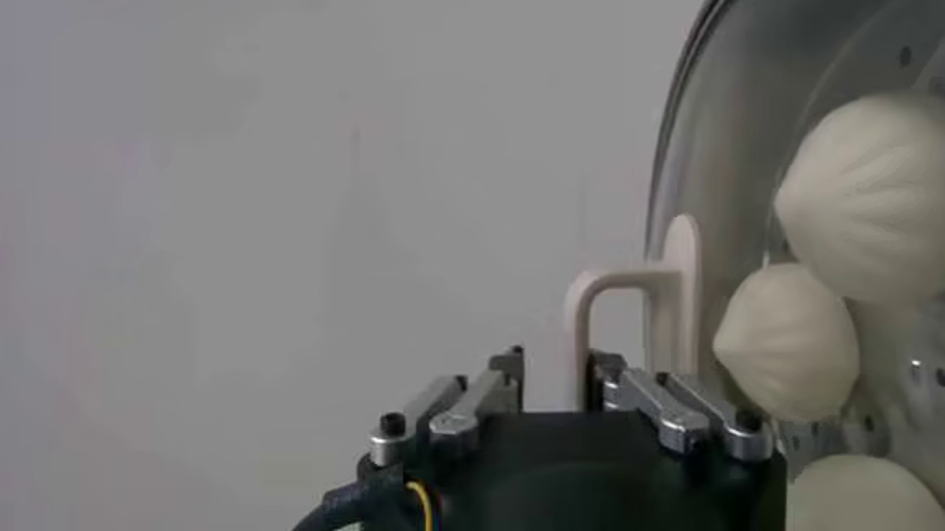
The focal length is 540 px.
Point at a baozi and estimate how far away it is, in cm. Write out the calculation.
Pixel: (885, 200)
Edges: (885, 93), (885, 301)
Size in the image = 301 - 93 = 208 px
True size ~ 7.3 cm
Depth = focal length * true size / size in the image = 540 * 7.3 / 208 = 19.0 cm
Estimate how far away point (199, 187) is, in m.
0.510
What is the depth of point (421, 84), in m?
0.518
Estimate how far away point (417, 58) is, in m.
0.518
